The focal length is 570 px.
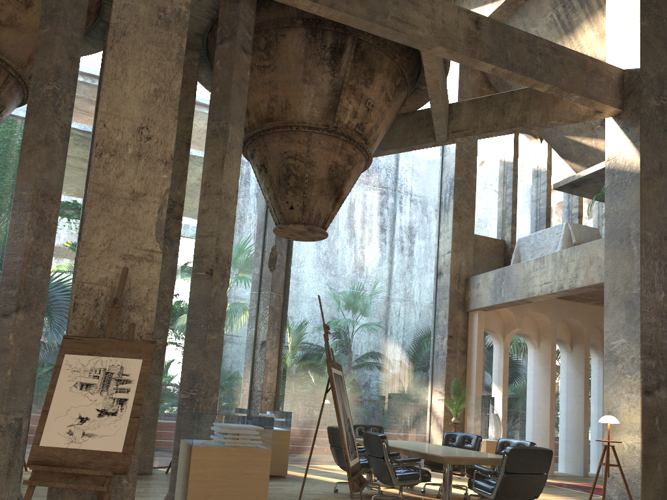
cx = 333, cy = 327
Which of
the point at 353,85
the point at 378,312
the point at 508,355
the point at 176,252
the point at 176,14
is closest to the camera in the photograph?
the point at 176,14

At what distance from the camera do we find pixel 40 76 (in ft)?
19.5

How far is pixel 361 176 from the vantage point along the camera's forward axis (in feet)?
176

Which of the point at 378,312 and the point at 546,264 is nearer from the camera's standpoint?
the point at 546,264

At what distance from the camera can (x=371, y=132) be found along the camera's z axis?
827cm

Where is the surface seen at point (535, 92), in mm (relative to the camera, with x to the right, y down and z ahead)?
(3157, -3686, 8965)

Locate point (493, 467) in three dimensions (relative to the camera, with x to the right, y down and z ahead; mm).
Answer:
(1891, 1653, 6768)

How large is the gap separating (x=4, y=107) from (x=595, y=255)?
8.55 m

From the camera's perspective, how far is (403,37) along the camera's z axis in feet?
23.0

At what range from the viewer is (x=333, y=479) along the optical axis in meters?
9.06

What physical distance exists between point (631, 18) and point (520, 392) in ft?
159

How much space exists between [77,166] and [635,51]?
42645mm

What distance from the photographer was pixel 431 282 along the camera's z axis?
57277mm

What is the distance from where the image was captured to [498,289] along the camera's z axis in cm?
1114

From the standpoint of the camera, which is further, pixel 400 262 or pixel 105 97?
pixel 400 262

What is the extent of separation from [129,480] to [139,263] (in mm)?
1739

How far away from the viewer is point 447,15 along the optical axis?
7256 mm

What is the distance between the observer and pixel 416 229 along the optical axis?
56.5 meters

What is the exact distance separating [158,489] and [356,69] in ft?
19.7

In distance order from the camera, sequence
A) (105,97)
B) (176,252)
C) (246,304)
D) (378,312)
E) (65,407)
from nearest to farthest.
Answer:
(65,407)
(105,97)
(176,252)
(246,304)
(378,312)

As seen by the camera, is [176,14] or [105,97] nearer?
[105,97]

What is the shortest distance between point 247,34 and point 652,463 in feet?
24.4

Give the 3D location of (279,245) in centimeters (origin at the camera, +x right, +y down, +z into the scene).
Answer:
(-105, -157, 1102)
